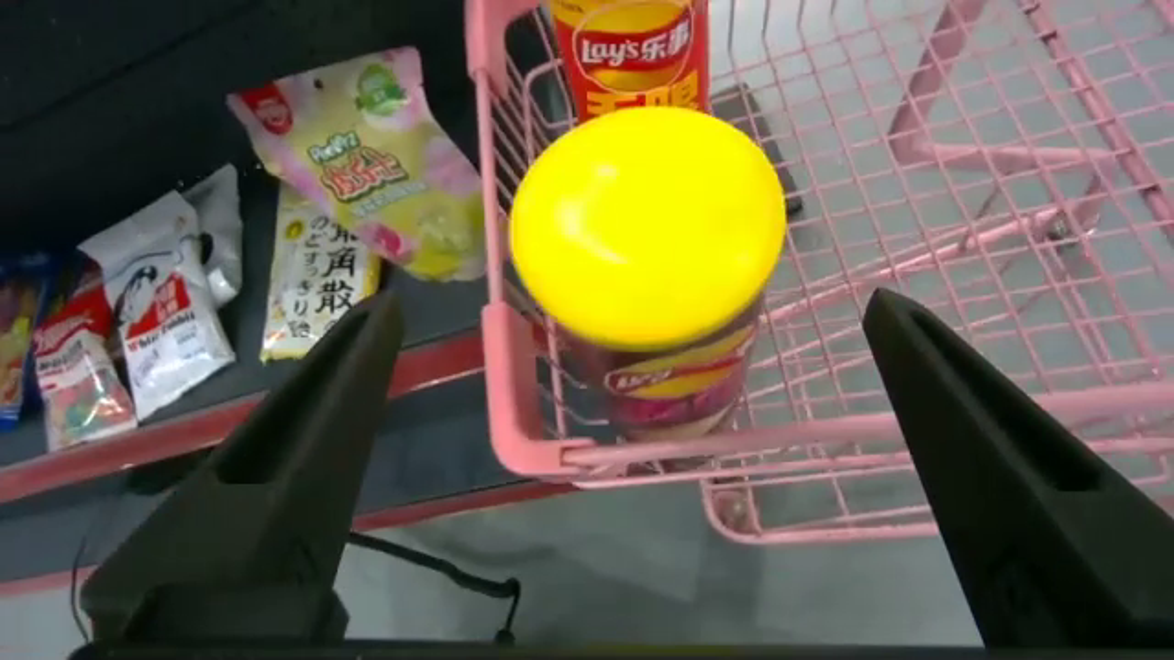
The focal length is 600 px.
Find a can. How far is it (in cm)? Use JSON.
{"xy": [633, 43], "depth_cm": 24.1}
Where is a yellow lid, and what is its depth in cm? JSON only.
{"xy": [650, 209], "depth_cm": 14.2}
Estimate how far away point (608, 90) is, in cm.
26.6
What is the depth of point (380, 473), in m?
1.01
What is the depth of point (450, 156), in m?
0.44
